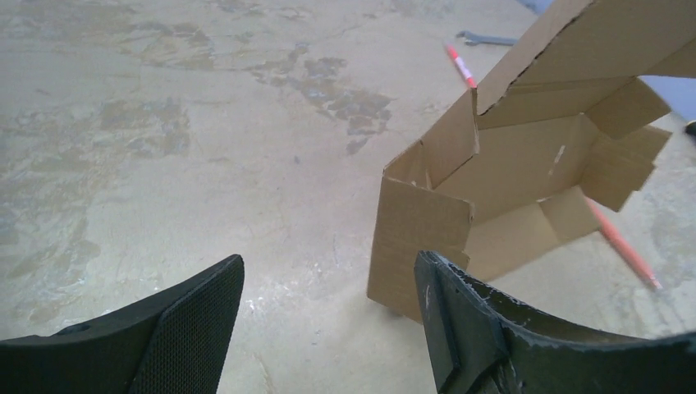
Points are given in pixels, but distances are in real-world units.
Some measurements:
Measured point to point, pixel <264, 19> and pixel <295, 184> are 29.4 cm apart.
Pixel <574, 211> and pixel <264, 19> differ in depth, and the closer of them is pixel <574, 211>.
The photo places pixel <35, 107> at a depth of 30.6 cm.
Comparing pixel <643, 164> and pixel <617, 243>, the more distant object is pixel <617, 243>.
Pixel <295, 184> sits 31.5 cm from the camera.
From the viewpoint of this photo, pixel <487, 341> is 7.7 cm away.
